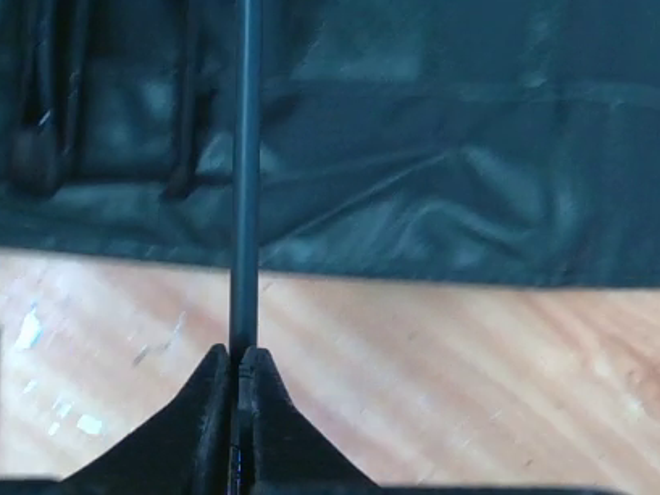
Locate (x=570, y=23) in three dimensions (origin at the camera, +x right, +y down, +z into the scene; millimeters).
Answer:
(93, -87, 283)

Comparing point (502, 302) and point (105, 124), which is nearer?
point (105, 124)

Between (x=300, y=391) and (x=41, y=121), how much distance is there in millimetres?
138

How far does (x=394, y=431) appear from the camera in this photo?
273mm

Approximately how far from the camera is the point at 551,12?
11.07 inches

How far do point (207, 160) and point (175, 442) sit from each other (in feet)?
0.589

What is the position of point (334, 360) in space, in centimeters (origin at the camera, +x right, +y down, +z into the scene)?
(0.1, 4.4, 26.9)

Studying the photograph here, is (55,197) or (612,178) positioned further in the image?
(612,178)

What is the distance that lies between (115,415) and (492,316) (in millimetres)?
152

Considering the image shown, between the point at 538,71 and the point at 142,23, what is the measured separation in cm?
15.2

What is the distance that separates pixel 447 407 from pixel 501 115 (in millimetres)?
115

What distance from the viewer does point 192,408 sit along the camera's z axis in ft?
0.336

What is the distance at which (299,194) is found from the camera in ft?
0.860

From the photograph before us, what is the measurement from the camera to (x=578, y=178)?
0.276 metres

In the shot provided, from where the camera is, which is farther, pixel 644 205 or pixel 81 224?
pixel 644 205

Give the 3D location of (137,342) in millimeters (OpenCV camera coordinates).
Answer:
(-73, 36, 256)

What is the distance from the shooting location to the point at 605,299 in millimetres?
289

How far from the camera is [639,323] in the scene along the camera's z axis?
0.292 metres

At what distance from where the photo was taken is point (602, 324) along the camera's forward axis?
0.948ft

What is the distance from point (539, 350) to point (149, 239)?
0.160 m

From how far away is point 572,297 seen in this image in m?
0.287
